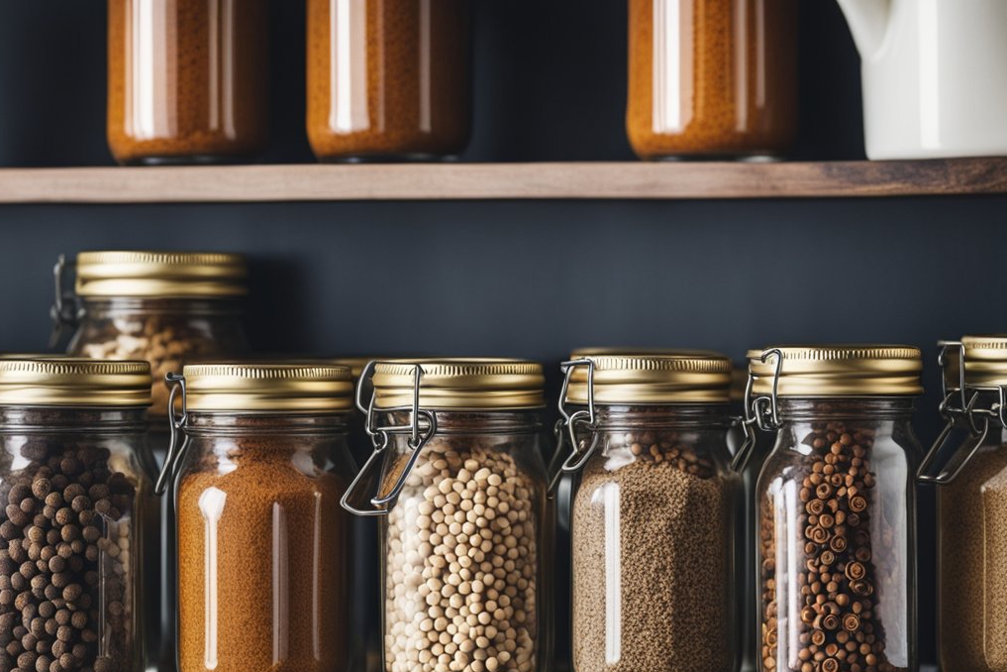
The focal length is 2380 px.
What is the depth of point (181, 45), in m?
0.823
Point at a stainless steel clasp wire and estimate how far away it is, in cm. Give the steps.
Location: (384, 436)
Edge pixels: (372, 514), (407, 363)
Size in pixels = sqrt((407 - 372)^2 + (514 - 363)^2) = 155 px
Physical size: about 5.2 cm
Distance from the camera = focal length * physical size / size in pixels = 2380 * 5.2 / 155 = 79.8 cm
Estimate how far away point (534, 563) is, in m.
0.792
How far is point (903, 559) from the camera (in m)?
0.773
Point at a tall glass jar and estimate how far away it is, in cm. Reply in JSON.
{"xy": [162, 339], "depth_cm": 85.9}
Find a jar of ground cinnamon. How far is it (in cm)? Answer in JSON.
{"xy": [260, 532], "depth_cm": 78.3}
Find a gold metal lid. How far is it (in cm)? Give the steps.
Location: (460, 383)
Edge pixels: (373, 383), (544, 385)
Size in pixels = sqrt((544 - 373)^2 + (385 - 383)^2) = 171 px
Physical size: about 5.7 cm
Distance from the camera = focal length * physical size / size in pixels = 2380 * 5.7 / 171 = 79.3 cm
